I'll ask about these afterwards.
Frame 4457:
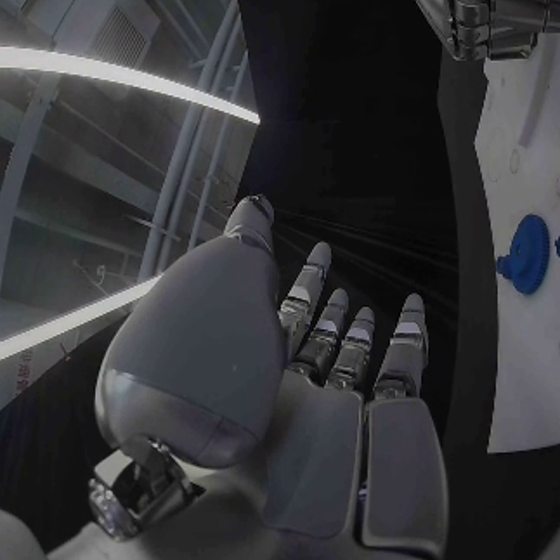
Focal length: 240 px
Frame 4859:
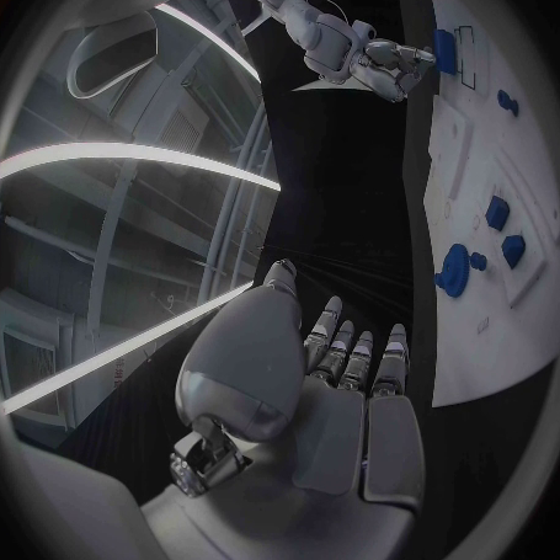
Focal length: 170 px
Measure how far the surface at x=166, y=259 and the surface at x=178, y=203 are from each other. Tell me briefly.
About 68.9 cm apart.
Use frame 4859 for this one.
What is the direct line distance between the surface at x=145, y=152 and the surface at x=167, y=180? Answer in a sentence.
It's about 99.4 cm.
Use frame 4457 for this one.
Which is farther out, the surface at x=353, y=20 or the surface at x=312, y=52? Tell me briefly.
Probably the surface at x=312, y=52.
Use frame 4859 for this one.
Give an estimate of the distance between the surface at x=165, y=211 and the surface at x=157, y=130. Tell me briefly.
Looks like 99.6 cm.
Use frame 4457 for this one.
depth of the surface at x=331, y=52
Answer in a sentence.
It's about 106.5 cm away.
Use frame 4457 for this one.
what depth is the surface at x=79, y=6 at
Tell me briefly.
Depth: 98.1 cm.
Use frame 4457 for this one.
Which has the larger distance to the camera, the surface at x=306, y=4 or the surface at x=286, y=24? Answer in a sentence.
The farther one is the surface at x=286, y=24.
